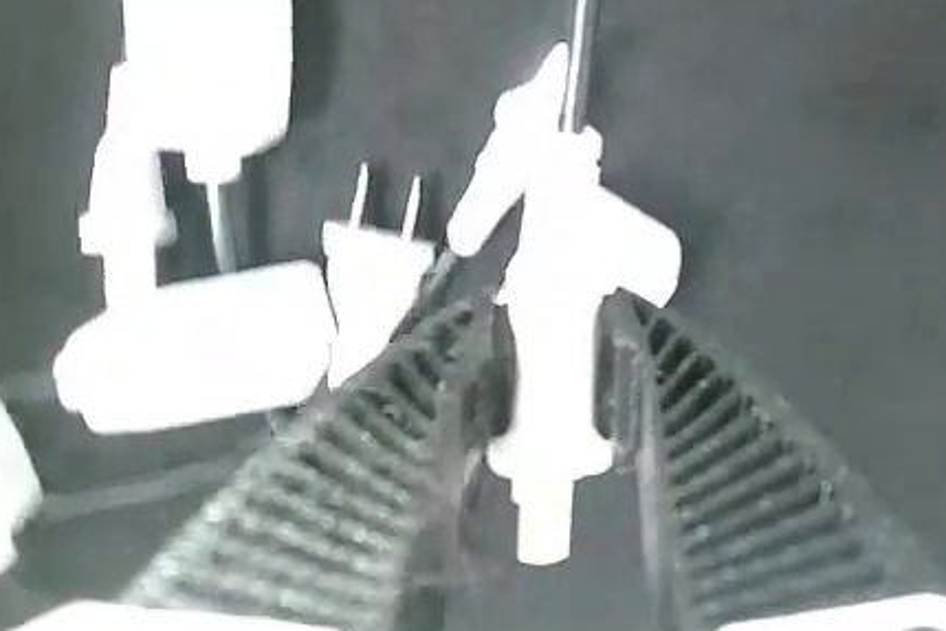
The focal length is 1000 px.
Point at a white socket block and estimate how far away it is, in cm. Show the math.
Pixel: (192, 341)
Edge pixels: (180, 285), (206, 421)
Apparent size = √((206 - 180)² + (421 - 285)²) = 138 px
Real size ≈ 3.0 cm
Depth = focal length · real size / apparent size = 1000 · 3.0 / 138 = 21.7 cm
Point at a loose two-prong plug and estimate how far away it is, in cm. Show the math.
Pixel: (377, 262)
Edge pixels: (325, 277), (424, 272)
Apparent size = √((424 - 325)² + (277 - 272)²) = 99 px
Real size ≈ 2.2 cm
Depth = focal length · real size / apparent size = 1000 · 2.2 / 99 = 22.2 cm
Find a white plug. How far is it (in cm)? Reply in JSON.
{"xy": [570, 240], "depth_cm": 13.2}
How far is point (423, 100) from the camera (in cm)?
22.9
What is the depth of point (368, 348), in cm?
22.6
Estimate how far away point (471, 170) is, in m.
0.23
